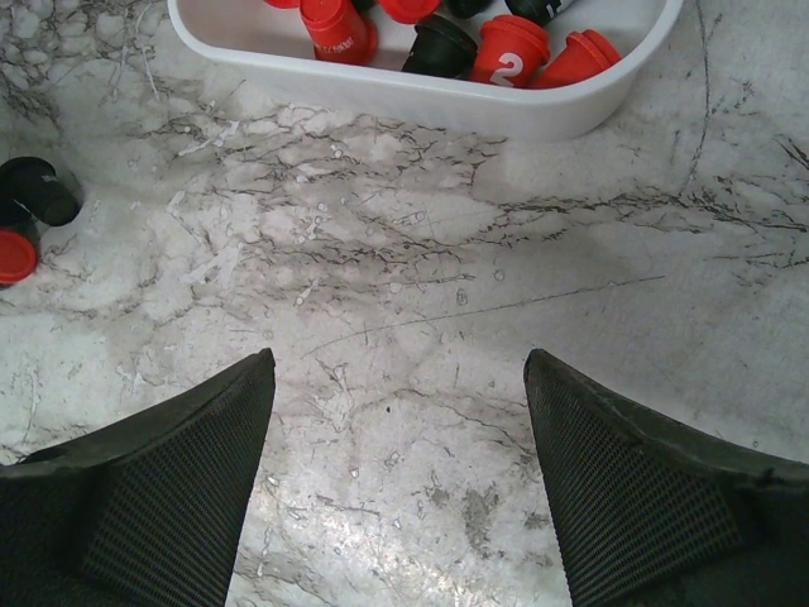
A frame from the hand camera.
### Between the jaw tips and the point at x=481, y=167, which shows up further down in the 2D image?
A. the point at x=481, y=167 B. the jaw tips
B. the jaw tips

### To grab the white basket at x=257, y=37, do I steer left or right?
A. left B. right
A. left

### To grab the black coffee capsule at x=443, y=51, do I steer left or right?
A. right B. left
A. right

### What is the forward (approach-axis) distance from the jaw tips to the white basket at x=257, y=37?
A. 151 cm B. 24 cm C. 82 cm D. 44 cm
B. 24 cm

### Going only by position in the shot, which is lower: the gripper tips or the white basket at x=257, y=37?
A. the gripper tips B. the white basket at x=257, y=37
A. the gripper tips

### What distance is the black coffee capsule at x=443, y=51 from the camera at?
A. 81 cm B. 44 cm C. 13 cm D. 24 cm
D. 24 cm

